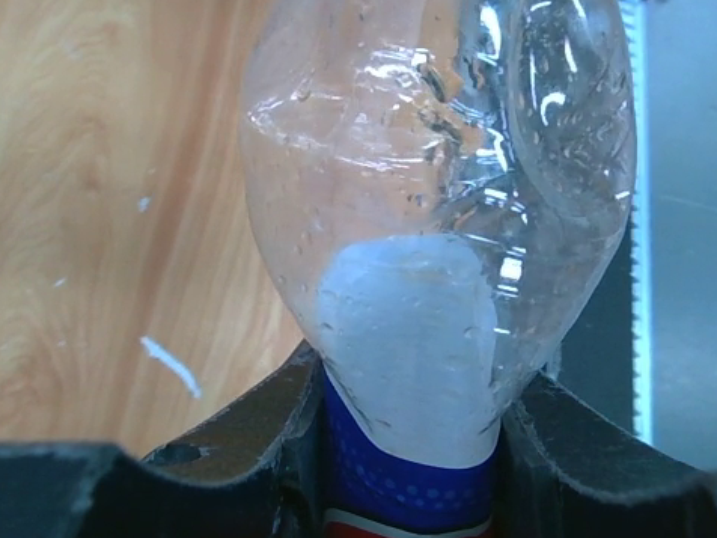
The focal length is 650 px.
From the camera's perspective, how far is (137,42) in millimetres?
308

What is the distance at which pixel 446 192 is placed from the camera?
76 mm

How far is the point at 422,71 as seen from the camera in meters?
0.08

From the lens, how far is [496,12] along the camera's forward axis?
78 mm

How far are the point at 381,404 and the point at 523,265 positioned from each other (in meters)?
0.03

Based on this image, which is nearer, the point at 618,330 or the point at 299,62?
the point at 299,62

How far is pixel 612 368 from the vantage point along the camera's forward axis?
13.45 inches

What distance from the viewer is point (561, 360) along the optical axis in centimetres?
33.3

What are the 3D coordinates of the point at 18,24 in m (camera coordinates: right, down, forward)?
(-0.148, -0.107, 0.293)

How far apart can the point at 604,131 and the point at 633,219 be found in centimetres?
31.7

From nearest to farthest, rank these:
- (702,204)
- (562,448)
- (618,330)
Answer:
(562,448), (618,330), (702,204)

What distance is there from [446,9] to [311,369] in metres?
0.06

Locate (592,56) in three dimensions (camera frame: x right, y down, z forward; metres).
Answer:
(0.031, -0.028, 0.083)

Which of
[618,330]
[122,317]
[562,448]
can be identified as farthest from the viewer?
[618,330]

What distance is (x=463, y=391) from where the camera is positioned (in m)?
0.08

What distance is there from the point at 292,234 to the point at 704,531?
0.06 meters

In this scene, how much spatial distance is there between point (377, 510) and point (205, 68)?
269mm

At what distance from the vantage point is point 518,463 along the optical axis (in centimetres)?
7.4

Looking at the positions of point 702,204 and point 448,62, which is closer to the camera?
point 448,62

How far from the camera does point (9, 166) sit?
0.914 feet

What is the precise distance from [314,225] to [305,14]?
0.098 ft

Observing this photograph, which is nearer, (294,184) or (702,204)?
(294,184)

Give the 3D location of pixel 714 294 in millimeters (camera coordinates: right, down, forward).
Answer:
(216, 16, 377)
